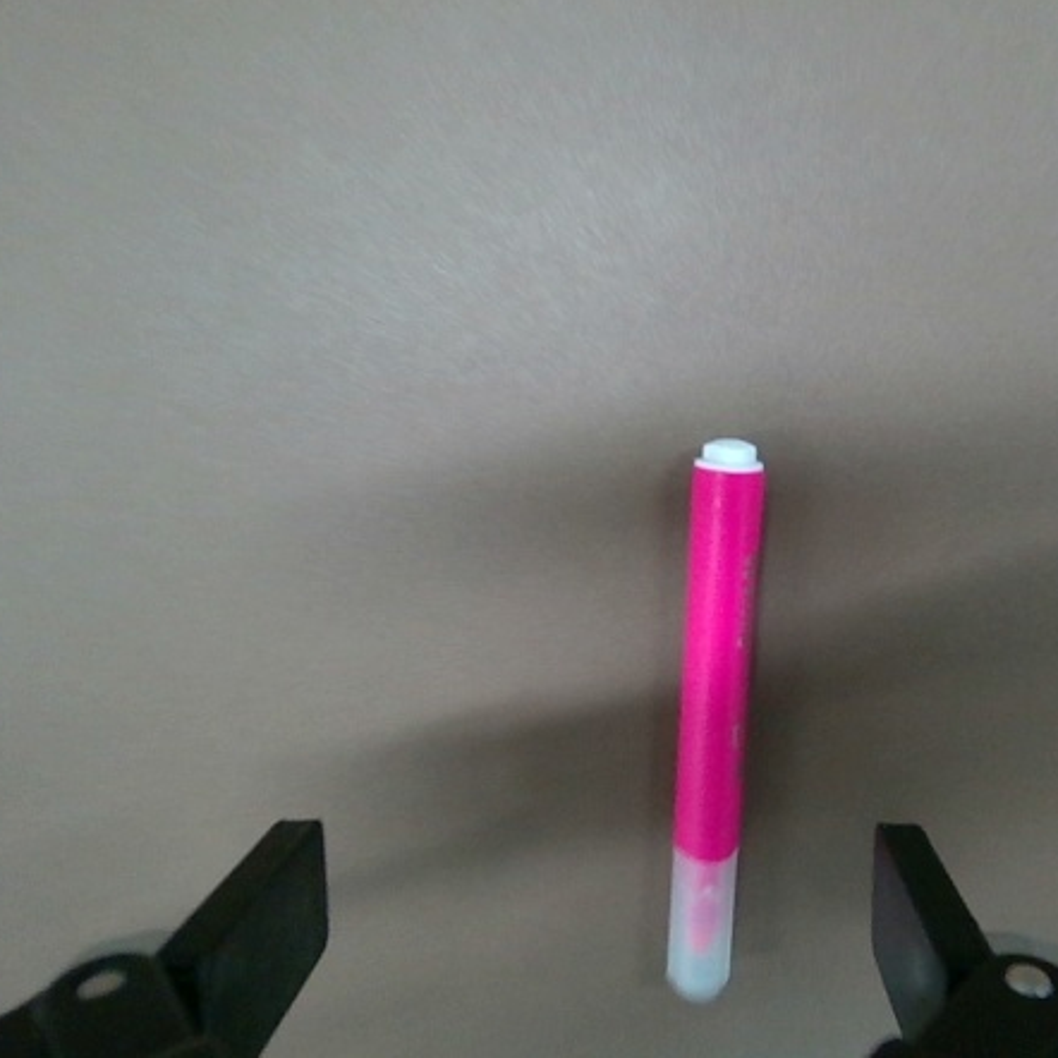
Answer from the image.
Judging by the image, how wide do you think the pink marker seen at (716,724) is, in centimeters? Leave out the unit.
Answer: 1.5
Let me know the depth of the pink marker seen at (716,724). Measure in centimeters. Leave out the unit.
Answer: 20.6
